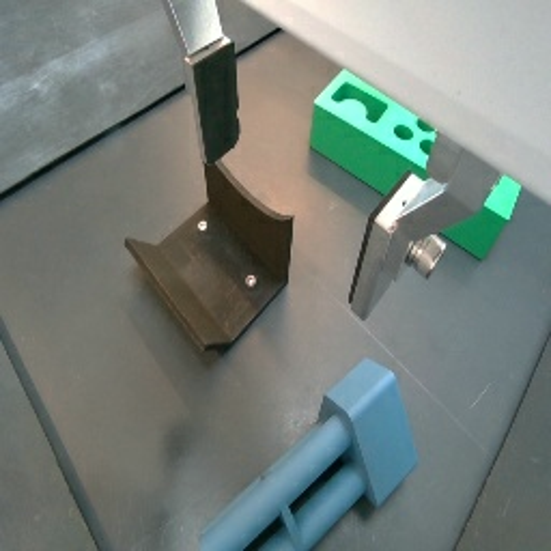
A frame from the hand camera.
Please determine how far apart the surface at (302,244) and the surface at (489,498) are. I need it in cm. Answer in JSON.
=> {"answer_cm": 23.1}
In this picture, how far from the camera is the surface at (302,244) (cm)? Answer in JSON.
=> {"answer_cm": 36.8}
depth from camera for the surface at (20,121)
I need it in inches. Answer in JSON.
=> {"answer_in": 15.4}
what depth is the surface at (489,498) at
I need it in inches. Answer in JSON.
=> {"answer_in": 9.7}
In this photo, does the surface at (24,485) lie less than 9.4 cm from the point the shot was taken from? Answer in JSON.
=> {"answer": false}
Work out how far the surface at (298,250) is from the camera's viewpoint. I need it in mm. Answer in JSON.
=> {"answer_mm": 364}
